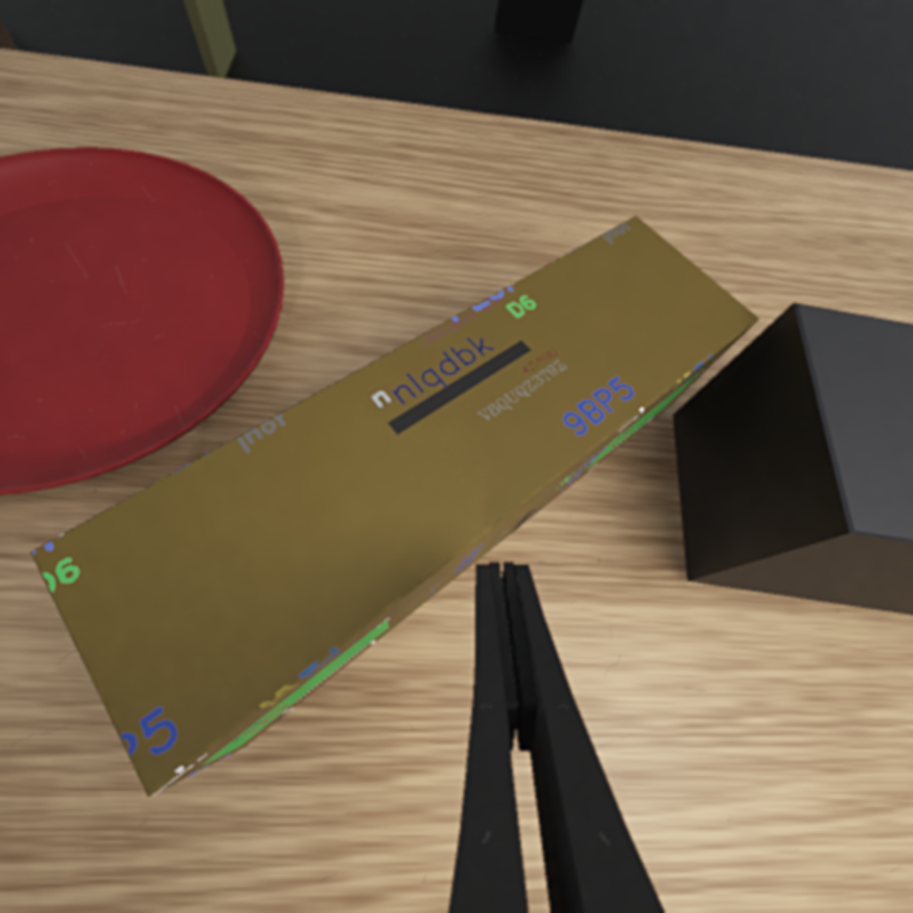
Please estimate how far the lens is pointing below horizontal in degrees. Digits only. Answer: 65
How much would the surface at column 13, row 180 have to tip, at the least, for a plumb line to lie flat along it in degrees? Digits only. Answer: 53
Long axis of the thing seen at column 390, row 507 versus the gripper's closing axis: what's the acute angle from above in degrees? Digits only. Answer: 39
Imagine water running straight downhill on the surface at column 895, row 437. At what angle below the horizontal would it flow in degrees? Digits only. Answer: 0
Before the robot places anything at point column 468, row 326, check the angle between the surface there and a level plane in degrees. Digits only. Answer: 0
